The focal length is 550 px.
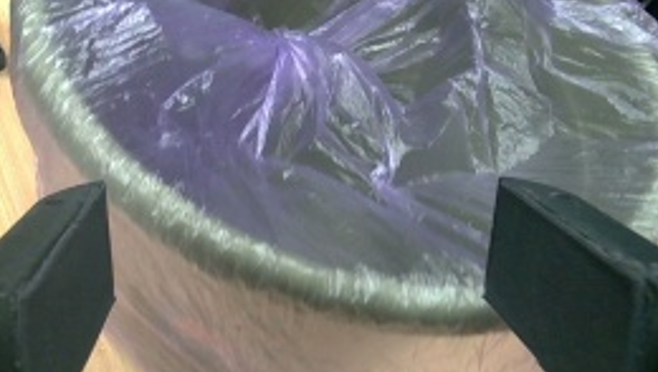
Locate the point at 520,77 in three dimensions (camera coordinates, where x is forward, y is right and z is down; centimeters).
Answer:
(20.8, 6.8, -3.9)

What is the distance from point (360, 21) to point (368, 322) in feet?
0.517

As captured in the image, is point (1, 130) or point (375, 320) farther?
point (1, 130)

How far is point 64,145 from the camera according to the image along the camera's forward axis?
128 mm

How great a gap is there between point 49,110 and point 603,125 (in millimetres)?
171

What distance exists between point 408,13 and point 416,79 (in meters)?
0.030

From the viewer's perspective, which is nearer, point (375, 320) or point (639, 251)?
point (639, 251)

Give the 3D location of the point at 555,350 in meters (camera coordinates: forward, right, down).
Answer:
(0.087, 0.033, 0.024)

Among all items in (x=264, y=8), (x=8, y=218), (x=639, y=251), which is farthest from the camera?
(x=8, y=218)

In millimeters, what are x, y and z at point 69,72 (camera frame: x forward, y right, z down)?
(134, -67, -30)

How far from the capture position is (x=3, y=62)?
34.5 cm

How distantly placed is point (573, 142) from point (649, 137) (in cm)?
2.1

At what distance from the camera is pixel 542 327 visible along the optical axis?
9.0 cm

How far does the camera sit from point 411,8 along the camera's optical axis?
0.790 ft

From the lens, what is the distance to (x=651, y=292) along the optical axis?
2.77 inches

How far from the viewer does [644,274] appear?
0.236 ft

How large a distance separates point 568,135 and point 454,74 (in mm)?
47

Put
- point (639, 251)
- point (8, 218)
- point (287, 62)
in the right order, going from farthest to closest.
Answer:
point (8, 218) → point (287, 62) → point (639, 251)

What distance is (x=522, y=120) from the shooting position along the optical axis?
203 mm

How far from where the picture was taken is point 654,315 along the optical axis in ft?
0.230

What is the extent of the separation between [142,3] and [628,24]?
0.161 meters

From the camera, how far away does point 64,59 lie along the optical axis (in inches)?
5.34

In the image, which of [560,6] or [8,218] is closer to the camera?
[560,6]
